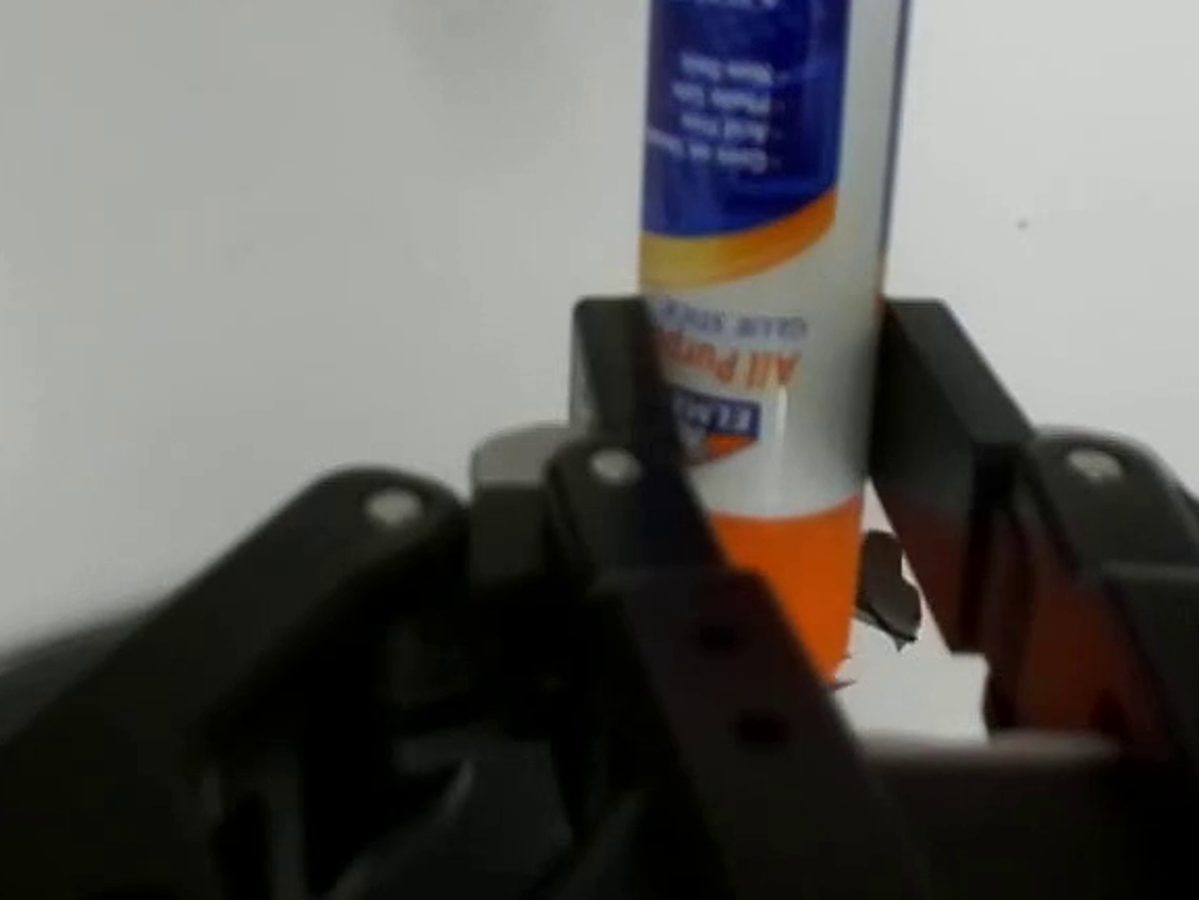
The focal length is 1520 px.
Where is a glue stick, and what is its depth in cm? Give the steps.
Position in the image: (749, 80)
Endpoints: (641, 204), (890, 215)
Size in the image = √((890 − 641)² + (215 − 204)²) = 249 px
Actual size ≈ 2.5 cm
Depth = focal length × actual size ÷ size in the image = 1520 × 2.5 ÷ 249 = 15.3 cm
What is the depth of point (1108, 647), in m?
0.101
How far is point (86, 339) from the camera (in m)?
0.332
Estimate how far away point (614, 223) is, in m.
0.325
